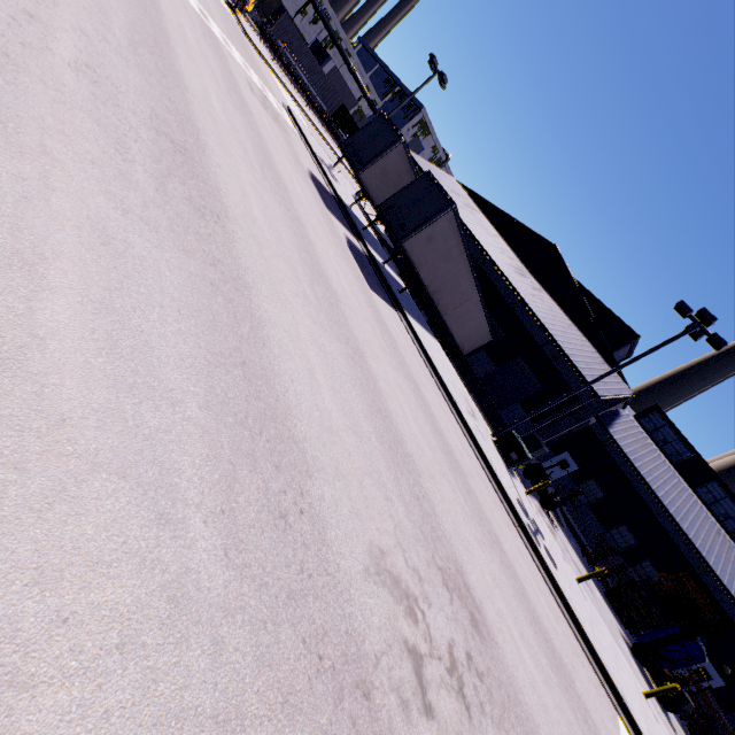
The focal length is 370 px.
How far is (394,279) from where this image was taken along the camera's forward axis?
20922mm

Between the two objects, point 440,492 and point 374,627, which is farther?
point 440,492

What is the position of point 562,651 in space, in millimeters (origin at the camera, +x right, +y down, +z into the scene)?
(4788, 6991, 9039)

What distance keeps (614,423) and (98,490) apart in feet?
97.6

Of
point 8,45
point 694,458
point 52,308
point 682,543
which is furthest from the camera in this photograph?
point 694,458

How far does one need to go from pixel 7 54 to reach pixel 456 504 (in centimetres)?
1015

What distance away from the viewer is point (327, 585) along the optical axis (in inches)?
147

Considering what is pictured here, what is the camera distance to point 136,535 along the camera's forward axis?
250 cm

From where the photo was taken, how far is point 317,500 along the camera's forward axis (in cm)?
435

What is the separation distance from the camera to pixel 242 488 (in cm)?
350

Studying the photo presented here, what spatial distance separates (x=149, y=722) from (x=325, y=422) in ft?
12.3

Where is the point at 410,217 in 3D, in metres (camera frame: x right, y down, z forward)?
(1.90, -6.62, 16.23)

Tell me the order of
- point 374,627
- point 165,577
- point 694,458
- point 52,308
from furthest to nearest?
point 694,458 → point 374,627 → point 52,308 → point 165,577

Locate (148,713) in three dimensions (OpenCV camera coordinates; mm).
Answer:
(-1216, 1925, 2043)

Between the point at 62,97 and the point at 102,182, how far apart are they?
1.42 metres

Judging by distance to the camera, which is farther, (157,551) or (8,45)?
(8,45)

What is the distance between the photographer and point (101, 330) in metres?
3.18

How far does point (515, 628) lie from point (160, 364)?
811 centimetres

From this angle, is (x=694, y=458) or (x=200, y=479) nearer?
(x=200, y=479)

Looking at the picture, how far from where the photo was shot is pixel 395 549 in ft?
17.1

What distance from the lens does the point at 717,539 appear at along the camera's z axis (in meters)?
22.9

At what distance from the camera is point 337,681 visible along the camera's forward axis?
10.4 feet

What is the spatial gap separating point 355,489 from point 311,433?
102cm
